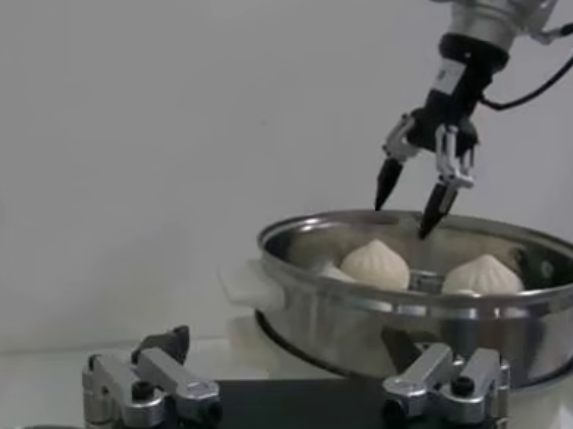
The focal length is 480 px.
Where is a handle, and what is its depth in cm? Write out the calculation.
Position in the image: (249, 289)
Opposite edges: (226, 297), (273, 281)
Apparent span = sqrt((273 - 226)**2 + (297 - 281)**2) = 50 px
True span ~ 4.2 cm
Depth = focal length * true span / apparent span = 480 * 4.2 / 50 = 40.3 cm
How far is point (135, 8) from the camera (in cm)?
61.4
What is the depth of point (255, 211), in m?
0.717
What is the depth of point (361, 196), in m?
0.746
